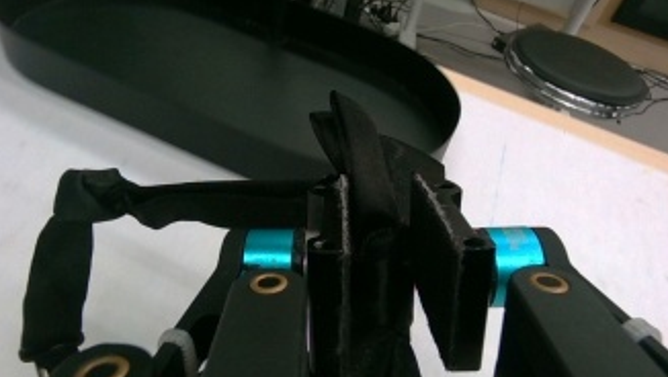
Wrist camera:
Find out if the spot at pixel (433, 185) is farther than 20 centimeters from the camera No
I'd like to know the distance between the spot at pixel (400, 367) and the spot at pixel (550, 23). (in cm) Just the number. 247
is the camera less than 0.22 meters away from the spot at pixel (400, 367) Yes
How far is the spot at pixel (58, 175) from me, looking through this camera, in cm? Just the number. 21
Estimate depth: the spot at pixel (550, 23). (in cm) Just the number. 217
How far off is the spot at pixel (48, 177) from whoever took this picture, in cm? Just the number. 21
